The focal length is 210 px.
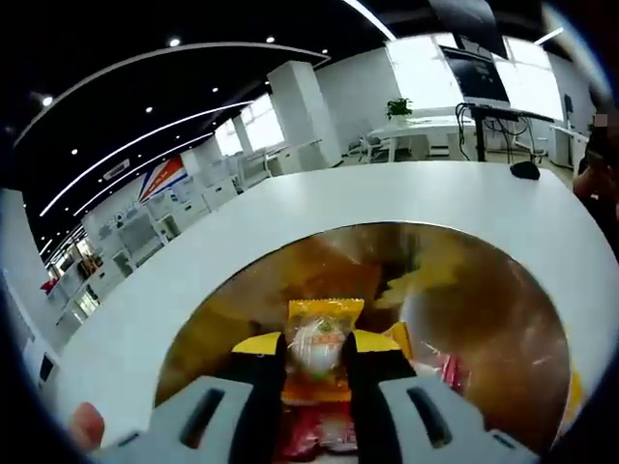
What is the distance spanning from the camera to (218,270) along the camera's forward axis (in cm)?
33.7

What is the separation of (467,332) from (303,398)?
0.109m

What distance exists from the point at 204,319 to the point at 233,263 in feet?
0.792

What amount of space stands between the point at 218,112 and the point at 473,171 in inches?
239.61

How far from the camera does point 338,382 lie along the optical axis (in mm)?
83

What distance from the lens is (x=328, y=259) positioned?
0.479 ft

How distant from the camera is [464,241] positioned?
0.095 meters

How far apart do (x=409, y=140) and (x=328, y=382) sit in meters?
2.691

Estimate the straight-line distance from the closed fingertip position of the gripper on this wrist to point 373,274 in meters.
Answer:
0.051

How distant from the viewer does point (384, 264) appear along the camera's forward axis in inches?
5.36

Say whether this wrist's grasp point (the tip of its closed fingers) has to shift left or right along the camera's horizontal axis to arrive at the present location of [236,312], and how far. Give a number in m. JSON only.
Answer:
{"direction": "left", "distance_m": 0.053}

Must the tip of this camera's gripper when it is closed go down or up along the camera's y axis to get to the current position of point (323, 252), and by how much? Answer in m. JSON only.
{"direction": "up", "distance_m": 0.038}

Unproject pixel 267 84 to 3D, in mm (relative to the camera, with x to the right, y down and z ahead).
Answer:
(-1202, -3695, 3873)

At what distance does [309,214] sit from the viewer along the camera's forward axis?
0.429m

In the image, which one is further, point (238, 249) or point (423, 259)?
point (238, 249)

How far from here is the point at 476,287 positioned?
0.295ft

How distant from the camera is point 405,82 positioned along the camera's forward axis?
3.084 metres

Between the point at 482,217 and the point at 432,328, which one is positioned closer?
the point at 432,328

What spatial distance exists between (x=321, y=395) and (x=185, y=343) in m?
0.089

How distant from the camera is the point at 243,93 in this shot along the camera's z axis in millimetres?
4018

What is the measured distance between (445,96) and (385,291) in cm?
467.4

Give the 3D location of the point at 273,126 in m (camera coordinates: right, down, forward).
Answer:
(-1.089, -2.752, 4.515)

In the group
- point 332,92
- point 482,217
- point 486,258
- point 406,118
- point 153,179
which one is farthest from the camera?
point 153,179

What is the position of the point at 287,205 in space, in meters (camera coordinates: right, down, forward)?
(-0.075, -0.079, 0.519)

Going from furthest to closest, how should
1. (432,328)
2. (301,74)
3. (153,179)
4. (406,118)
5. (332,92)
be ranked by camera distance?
(153,179) > (332,92) > (301,74) > (406,118) > (432,328)

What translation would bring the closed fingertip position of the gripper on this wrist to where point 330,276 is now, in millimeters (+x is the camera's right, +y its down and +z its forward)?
(12, -21, 20)

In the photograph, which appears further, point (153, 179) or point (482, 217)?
point (153, 179)
